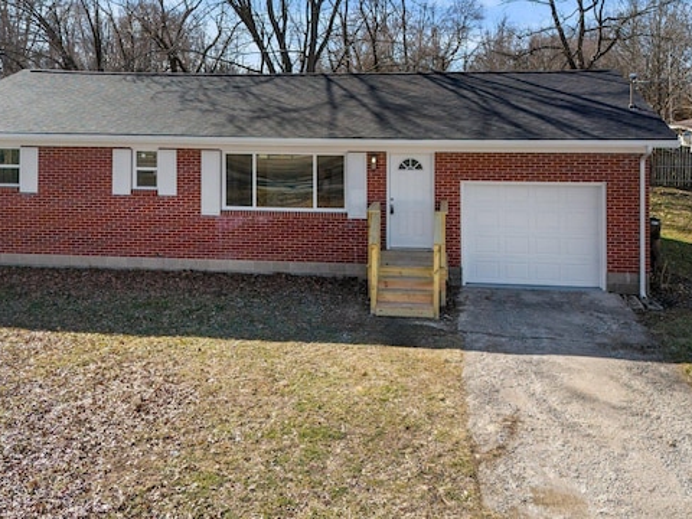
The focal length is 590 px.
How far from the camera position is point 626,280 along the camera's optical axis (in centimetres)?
1011

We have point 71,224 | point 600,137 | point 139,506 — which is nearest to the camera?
point 139,506

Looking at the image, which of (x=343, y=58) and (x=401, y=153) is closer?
(x=401, y=153)

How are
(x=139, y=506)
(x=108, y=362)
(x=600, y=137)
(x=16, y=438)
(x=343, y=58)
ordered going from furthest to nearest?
1. (x=343, y=58)
2. (x=600, y=137)
3. (x=108, y=362)
4. (x=16, y=438)
5. (x=139, y=506)

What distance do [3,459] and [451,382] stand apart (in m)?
4.35

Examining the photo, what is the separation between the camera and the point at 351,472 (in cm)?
467

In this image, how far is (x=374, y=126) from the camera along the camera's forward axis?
35.9ft

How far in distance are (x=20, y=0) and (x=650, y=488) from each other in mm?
25478

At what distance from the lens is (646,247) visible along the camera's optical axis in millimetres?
10007

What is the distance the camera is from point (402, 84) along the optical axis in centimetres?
1361

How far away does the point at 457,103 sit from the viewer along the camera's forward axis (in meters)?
12.0

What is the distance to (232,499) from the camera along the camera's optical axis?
4288mm

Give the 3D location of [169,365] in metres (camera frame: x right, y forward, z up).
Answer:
(-2.10, 6.98, -1.26)

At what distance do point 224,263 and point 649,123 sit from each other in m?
8.08

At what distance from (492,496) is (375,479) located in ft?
2.93

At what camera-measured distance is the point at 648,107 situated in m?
11.0

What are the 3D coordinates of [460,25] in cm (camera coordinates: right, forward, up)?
(560, 2854, 1145)

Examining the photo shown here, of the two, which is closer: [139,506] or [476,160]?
[139,506]

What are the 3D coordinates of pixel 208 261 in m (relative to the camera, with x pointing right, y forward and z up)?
(-2.66, 11.34, -0.04)

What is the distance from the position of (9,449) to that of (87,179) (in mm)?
7409

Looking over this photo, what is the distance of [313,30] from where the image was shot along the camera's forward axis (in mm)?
25910

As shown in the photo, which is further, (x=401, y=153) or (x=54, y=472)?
(x=401, y=153)

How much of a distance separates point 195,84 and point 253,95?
74.9 inches
